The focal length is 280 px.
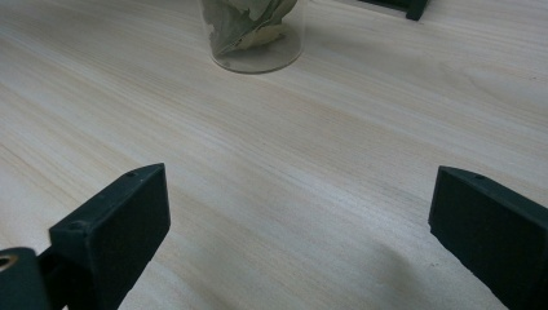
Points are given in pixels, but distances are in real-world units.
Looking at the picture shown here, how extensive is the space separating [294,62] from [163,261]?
136mm

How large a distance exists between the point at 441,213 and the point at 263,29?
0.419ft

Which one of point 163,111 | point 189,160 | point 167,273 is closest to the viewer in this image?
point 167,273

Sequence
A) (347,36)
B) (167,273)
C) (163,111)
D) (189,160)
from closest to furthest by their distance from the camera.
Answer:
(167,273)
(189,160)
(163,111)
(347,36)

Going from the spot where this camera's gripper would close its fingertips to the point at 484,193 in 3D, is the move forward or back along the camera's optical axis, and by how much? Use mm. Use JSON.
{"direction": "back", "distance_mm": 40}

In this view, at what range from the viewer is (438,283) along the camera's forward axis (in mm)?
103

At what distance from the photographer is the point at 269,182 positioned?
130 millimetres

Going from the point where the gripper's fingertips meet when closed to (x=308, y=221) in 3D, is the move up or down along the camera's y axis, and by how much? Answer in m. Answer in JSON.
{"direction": "down", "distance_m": 0.022}

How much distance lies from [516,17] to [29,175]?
0.324 meters

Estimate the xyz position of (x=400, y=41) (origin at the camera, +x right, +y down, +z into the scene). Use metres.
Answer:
(0.087, -0.077, 0.191)

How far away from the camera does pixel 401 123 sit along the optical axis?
0.148 metres

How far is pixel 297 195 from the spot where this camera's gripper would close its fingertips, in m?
0.018

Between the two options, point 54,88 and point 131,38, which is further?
point 131,38

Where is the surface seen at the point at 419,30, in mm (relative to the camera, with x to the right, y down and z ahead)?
(104, -89, 199)

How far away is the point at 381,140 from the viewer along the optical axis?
14.2 centimetres

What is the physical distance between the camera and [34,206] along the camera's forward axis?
0.126 meters

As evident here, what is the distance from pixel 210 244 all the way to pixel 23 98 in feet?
0.508

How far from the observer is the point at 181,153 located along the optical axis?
141mm

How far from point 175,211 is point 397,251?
94 millimetres

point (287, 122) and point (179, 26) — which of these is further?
point (179, 26)

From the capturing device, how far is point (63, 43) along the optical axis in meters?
0.204

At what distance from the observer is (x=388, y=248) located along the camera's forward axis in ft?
0.362

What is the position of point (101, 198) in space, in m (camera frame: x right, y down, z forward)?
(-0.038, 0.010, 0.062)

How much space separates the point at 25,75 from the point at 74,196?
11.5 centimetres

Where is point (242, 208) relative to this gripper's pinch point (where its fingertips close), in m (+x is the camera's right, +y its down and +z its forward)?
(-0.022, 0.017, 0.010)

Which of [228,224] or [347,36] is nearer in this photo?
[228,224]

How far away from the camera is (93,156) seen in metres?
0.142
